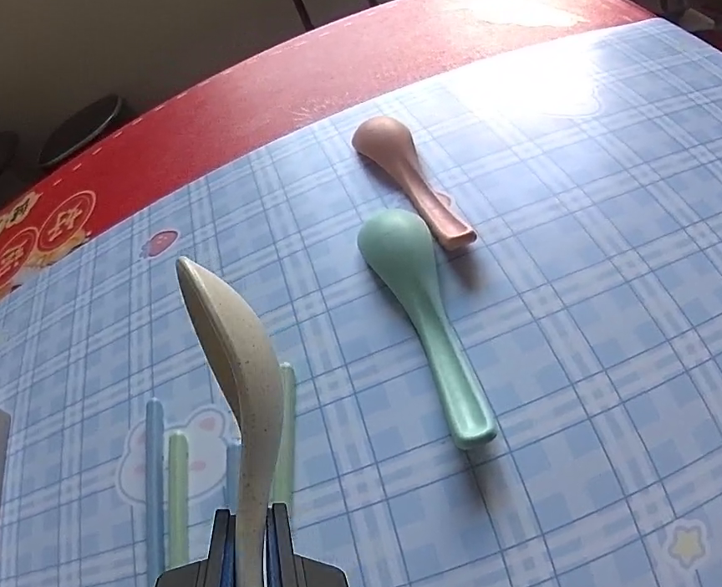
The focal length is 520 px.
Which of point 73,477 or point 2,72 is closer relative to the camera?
point 73,477

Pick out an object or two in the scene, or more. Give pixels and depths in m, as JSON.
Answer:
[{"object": "teal spoon", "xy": [424, 318], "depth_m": 0.223}, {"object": "table", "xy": [634, 434], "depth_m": 0.173}, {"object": "pink spoon", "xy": [404, 170], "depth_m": 0.290}, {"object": "beige spoon", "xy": [236, 384], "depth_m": 0.114}]

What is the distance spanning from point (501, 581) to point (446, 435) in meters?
0.061

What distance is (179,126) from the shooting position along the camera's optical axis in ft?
1.494

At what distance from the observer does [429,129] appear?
1.072ft

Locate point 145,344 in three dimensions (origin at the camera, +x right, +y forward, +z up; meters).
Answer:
(-0.122, 0.276, -0.027)

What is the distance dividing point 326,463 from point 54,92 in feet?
4.000

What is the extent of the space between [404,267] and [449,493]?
0.102m

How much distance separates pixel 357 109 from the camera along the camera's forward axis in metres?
0.367

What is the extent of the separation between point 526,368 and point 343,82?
297 mm

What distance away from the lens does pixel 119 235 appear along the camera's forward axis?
0.364m

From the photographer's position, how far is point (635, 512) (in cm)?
15.5

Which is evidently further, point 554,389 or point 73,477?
point 73,477

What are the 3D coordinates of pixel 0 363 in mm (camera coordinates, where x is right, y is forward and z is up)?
(-269, 318, -42)

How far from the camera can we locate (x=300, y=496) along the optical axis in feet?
0.634

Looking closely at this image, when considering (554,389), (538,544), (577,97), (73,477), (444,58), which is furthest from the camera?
(444,58)

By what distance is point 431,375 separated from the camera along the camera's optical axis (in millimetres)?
214

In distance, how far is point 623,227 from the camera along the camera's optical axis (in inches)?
9.27
